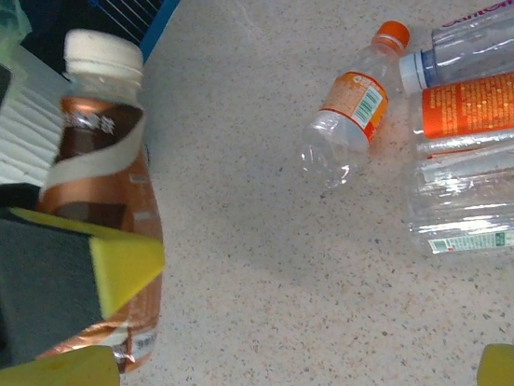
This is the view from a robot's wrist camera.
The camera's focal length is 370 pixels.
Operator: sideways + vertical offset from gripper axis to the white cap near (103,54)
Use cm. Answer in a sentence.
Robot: In the gripper's frame, pointing the fingers straight at the white cap near (103,54) calls for a shift of 8.4 cm to the left and 7.0 cm up.
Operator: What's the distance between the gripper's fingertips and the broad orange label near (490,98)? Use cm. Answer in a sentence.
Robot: The straight-line distance between the gripper tips and the broad orange label near (490,98) is 22.2 cm.
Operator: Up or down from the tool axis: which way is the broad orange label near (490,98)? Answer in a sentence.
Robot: To aim directly at the broad orange label near (490,98), the end effector must shift, in its own frame, up.
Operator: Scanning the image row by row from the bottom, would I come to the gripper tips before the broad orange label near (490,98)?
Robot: Yes.
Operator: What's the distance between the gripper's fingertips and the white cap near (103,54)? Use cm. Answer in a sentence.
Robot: The straight-line distance between the gripper tips and the white cap near (103,54) is 15.3 cm.
